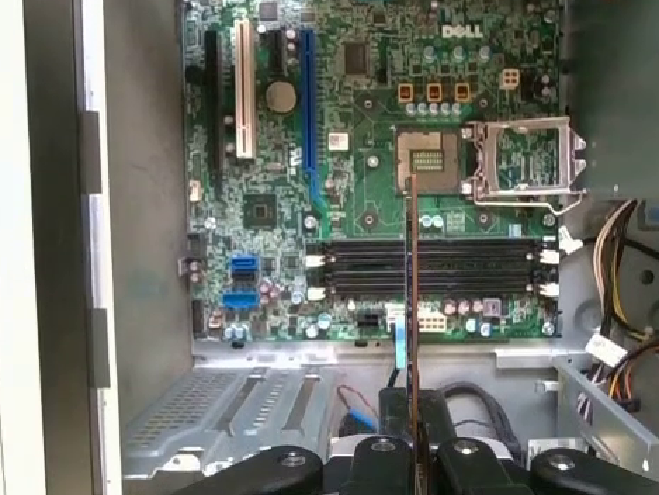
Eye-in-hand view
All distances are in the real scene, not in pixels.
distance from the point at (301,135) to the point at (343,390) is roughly 6.9 inches
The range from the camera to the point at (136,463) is 9.8 inches.
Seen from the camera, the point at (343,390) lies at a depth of 15.2 inches.
